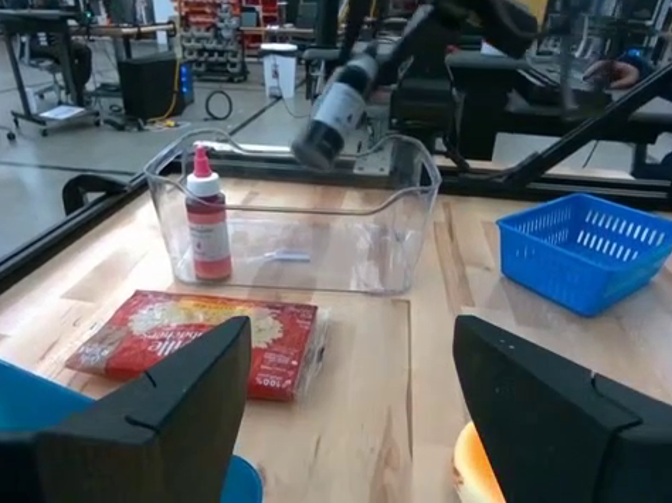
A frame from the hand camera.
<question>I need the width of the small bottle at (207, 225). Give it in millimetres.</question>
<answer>32 mm.</answer>
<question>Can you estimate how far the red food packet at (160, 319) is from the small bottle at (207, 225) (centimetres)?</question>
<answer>8.9 cm.</answer>
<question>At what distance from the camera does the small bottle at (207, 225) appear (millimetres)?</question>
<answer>389 mm.</answer>
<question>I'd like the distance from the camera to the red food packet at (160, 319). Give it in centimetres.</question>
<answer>34.5 cm.</answer>
